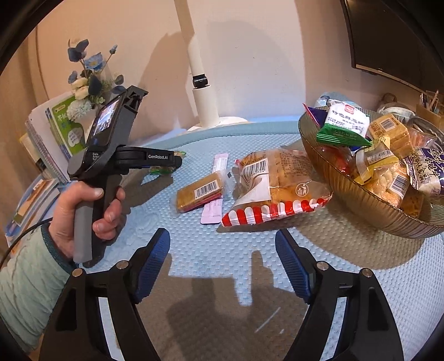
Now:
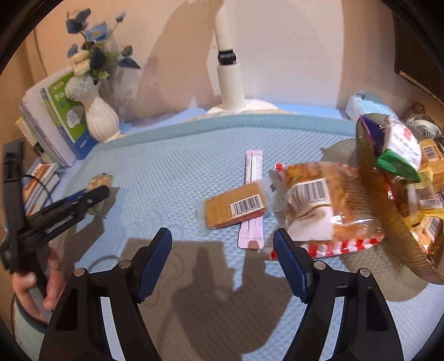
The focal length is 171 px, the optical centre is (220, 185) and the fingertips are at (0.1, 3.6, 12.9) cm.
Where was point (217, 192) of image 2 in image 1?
[186, 185]
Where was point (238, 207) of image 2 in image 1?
[200, 191]
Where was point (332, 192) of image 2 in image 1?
[272, 166]
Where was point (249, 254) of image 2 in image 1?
[209, 228]
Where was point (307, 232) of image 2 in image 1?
[247, 196]
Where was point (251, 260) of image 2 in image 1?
[211, 233]
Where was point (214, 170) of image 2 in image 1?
[187, 172]
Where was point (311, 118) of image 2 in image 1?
[275, 124]
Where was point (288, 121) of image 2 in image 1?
[253, 128]
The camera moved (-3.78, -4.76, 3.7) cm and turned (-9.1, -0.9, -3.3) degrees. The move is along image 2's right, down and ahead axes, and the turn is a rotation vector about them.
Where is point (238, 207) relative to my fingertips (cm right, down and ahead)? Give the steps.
In image 1: (200, 191)
Lens distortion: small
Without the rotation = (200, 191) rotated by (9.1, 0.9, 3.3) degrees = (203, 163)
Shift in y = 163 − 207 = -44 px
Pixels from centre = 163 − 185 = -22 px
Depth = (focal length × move down − pixels from centre × move ahead) / shift = (171 × (-4.76) − (-22) × 3.7) / (-44) = (-813.96 − (-81.4)) / (-44) = -732.56 / (-44) = 16.6 cm
Right of the camera = (x − centre x) × depth / focal length = (238 − 220) × 16.6 / 171 = 1.7 cm
Down from the camera = (y − centre y) × depth / focal length = (207 − 185) × 16.6 / 171 = 2.1 cm
From the fingertips = (right, down, depth) − fingertips = (1.7, 2.1, 16.6) − (0.1, 3.6, 12.9) = (1.6, -1.5, 3.7) cm
Between the fingers? no
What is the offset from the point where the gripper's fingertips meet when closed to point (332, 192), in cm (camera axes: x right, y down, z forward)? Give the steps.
In image 1: (272, 166)
Lens distortion: too large to triangulate
Depth ≈ 12.0 cm
Right of the camera ≈ 9.3 cm
Down from the camera ≈ 0.6 cm
From the fingertips = (right, down, depth) − fingertips = (9.3, 0.6, 12.0) − (0.1, 3.6, 12.9) = (9.2, -3.0, -0.9) cm
Between the fingers? no
